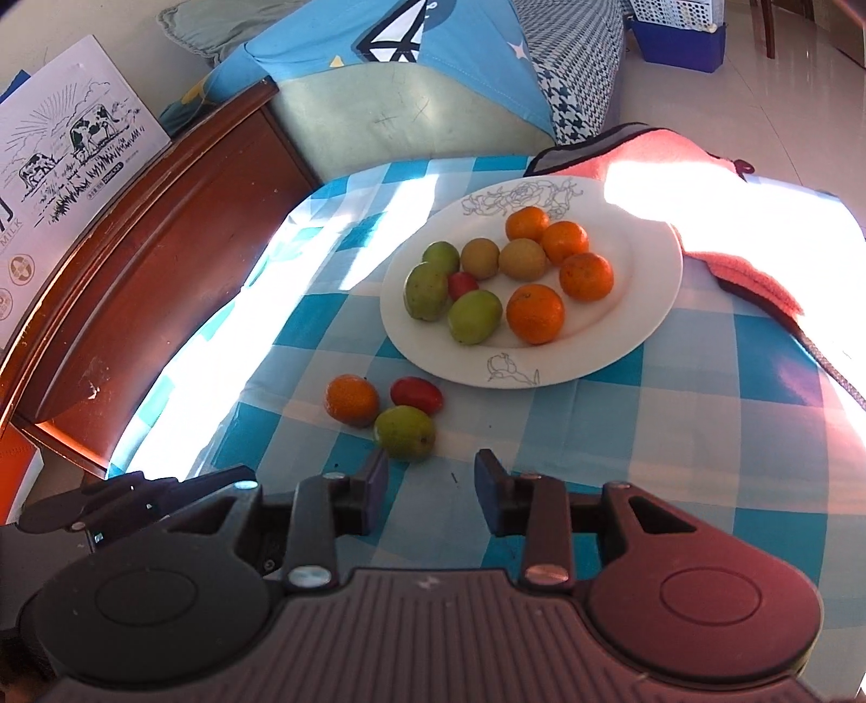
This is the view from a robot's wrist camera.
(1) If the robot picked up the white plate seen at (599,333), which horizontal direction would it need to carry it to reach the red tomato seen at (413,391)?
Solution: Left
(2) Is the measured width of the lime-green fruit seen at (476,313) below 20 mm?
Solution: No
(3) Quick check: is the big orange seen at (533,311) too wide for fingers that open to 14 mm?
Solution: Yes
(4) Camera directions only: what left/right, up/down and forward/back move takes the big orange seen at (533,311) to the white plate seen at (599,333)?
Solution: 36 mm right, 11 mm down and 4 mm back
